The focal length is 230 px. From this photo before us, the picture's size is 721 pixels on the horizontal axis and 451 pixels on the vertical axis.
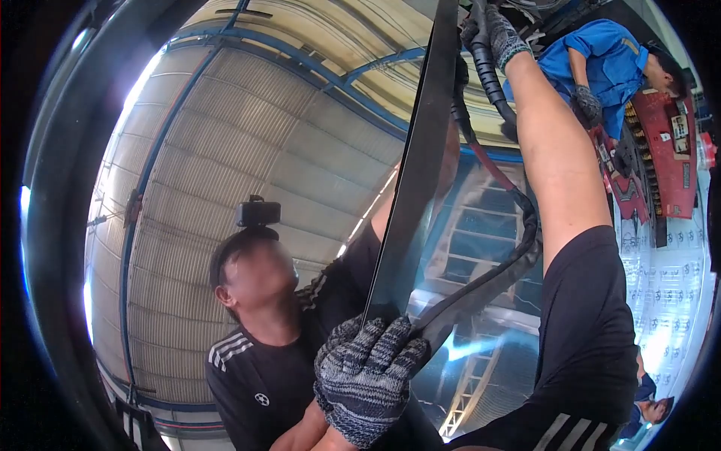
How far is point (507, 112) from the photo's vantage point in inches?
11.91

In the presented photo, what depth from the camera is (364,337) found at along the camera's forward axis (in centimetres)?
23.1

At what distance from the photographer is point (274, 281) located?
1.320 ft

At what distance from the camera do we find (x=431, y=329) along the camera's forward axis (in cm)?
28.9

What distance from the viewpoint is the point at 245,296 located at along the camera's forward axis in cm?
37.8

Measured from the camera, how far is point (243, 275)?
1.229ft

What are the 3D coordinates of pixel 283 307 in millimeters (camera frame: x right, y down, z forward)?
(-189, 182, 424)

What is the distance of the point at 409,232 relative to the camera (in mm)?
278

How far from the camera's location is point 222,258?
14.23 inches

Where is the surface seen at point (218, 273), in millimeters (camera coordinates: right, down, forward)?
(-306, 106, 364)

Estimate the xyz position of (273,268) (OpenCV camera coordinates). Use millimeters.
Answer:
(-200, 97, 415)

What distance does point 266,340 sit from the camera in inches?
15.74
